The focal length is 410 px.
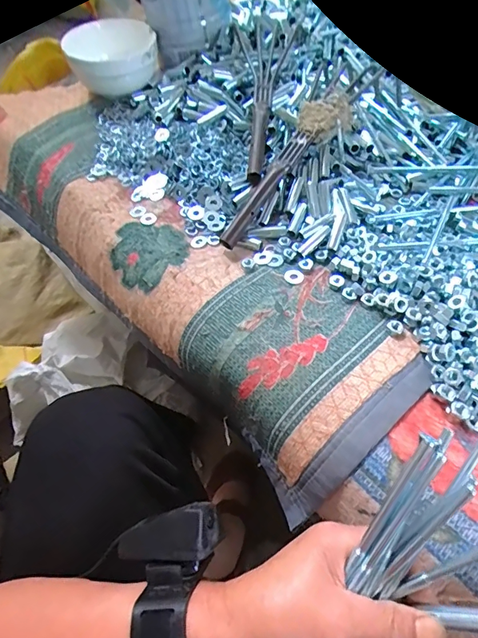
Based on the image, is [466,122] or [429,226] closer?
[429,226]

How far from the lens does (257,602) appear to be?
0.23m

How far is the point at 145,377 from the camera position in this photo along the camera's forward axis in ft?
2.48

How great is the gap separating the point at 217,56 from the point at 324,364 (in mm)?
490

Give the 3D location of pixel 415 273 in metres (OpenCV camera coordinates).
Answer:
(0.165, -0.042, 0.386)

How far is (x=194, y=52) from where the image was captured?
2.036 feet

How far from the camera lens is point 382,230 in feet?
1.42

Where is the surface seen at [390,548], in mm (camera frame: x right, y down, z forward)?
(87, 131, 237)

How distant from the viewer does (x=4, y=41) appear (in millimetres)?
2076

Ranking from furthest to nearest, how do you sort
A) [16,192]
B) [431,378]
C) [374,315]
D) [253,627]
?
[16,192], [374,315], [431,378], [253,627]

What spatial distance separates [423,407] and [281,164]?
0.925ft

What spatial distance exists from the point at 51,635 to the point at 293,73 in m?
0.63

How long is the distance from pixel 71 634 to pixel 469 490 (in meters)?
0.25

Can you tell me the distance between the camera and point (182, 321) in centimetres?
39.7

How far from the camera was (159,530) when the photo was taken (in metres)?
0.28

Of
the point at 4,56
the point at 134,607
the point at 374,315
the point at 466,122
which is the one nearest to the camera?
the point at 134,607

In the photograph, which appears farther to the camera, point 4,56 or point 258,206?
point 4,56

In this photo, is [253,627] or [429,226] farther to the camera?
[429,226]

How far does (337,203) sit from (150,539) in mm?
361

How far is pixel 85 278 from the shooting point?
20.74 inches

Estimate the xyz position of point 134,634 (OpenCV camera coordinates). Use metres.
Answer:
(-0.061, 0.184, 0.242)

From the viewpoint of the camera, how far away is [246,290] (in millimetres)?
398

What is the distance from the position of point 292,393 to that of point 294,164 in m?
0.27
